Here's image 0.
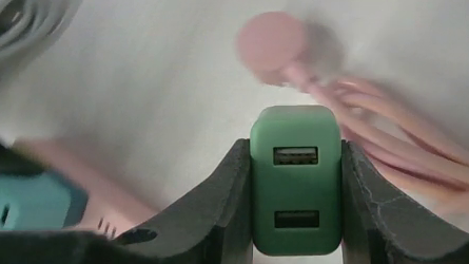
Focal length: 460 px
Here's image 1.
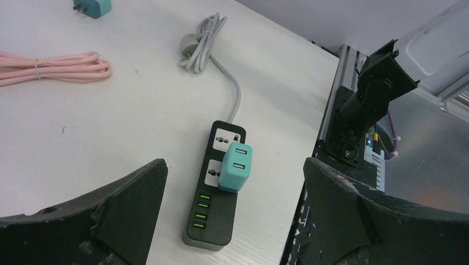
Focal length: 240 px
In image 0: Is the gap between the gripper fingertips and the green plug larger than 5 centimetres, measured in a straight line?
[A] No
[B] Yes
A
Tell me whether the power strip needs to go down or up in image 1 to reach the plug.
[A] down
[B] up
B
